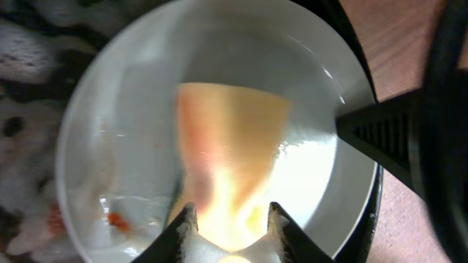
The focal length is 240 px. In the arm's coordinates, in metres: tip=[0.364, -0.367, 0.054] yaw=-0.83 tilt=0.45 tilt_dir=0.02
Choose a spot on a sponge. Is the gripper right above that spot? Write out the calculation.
Sponge: at (227, 147)
Spot straight below the gripper: (207, 178)
Offset right in the picture ~ 0.013 m
Offset up in the picture ~ 0.018 m
Picture right, in the arm's axes = (cos(yaw), sin(yaw)) = (cos(-0.83), sin(-0.83)) = (0.675, -0.738)
Picture up, in the arm's axes = (-sin(yaw), cos(yaw)) = (0.738, 0.675)
Move = offset right * picture right + offset up * picture up = 0.013 * (0.675, -0.738) + 0.018 * (0.738, 0.675) = (0.022, 0.003) m
Goal = tip + move = (0.364, -0.367) + (0.022, 0.003) = (0.386, -0.364) m
Length of the move = sqrt(0.022**2 + 0.003**2) = 0.022 m
Lined up (within 0.02 m)? 0.022 >= 0.02, so no
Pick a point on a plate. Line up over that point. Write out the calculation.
Plate: at (95, 109)
Spot straight below the gripper: (207, 178)
Offset right in the picture ~ -0.058 m
Offset up in the picture ~ 0.041 m
Picture right, in the arm's axes = (cos(yaw), sin(yaw)) = (cos(-0.83), sin(-0.83)) = (0.675, -0.738)
Picture up, in the arm's axes = (-sin(yaw), cos(yaw)) = (0.738, 0.675)
Move = offset right * picture right + offset up * picture up = -0.058 * (0.675, -0.738) + 0.041 * (0.738, 0.675) = (-0.009, 0.070) m
Goal = tip + move = (0.364, -0.367) + (-0.009, 0.070) = (0.355, -0.297) m
Length of the move = sqrt((-0.009)**2 + 0.070**2) = 0.071 m
Already lined up (within 0.02 m)? 0.071 >= 0.02, so no
